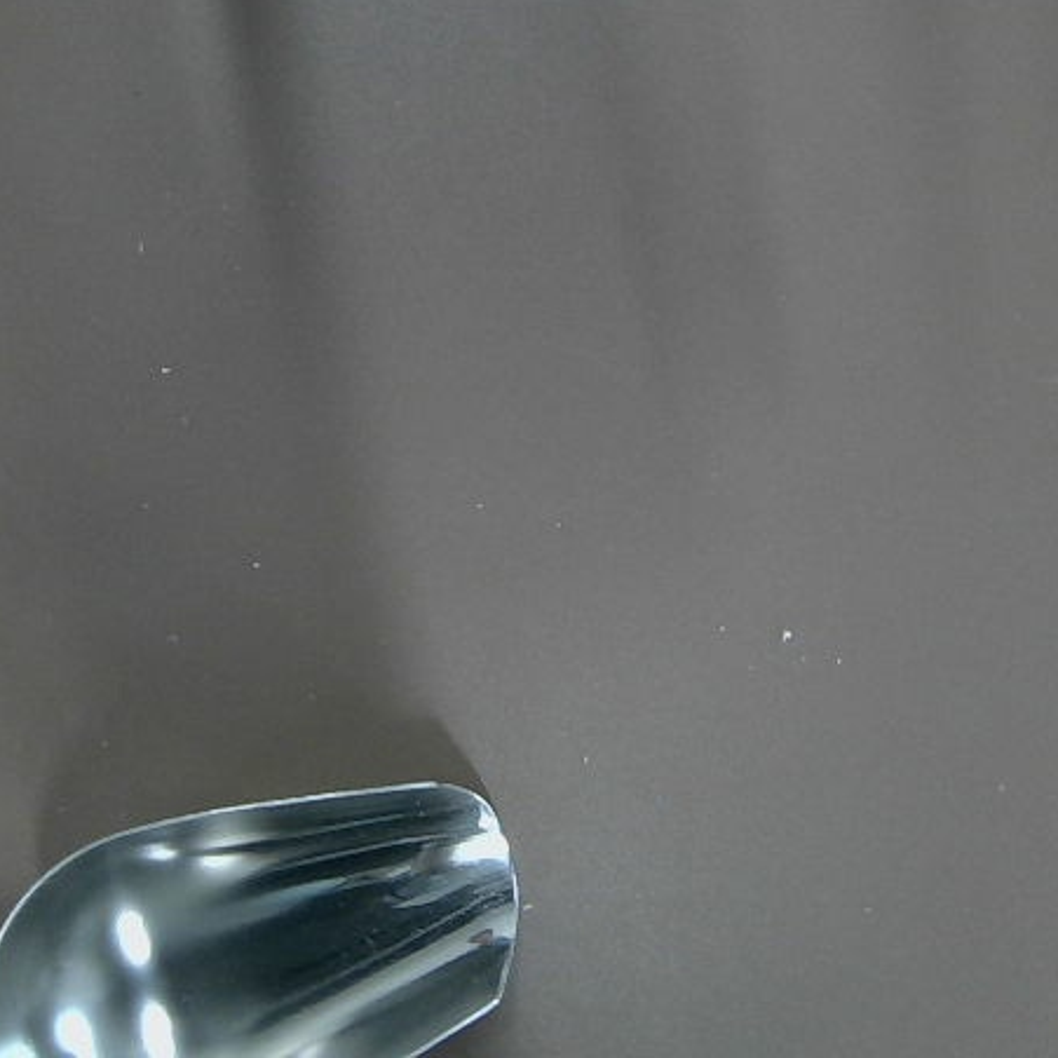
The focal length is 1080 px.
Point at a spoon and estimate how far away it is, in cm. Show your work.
Pixel: (341, 923)
Edges: (5, 920), (514, 920)
Size in the image = 514 - 5 = 509 px
Physical size ≈ 14.2 cm
Distance = focal length · physical size / size in the image = 1080 · 14.2 / 509 = 30.1 cm
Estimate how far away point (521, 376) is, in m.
0.321
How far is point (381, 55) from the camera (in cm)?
31.6
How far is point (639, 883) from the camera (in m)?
0.330
